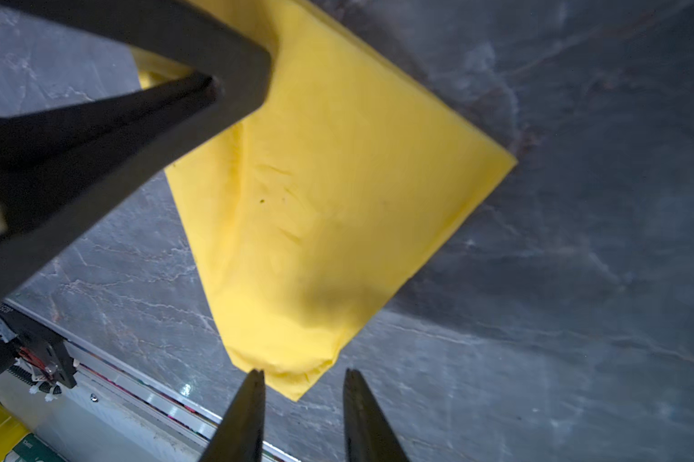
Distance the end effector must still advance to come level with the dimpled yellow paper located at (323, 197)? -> approximately 24 mm
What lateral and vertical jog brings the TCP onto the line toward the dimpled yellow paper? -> 8 mm to the right and 49 mm up
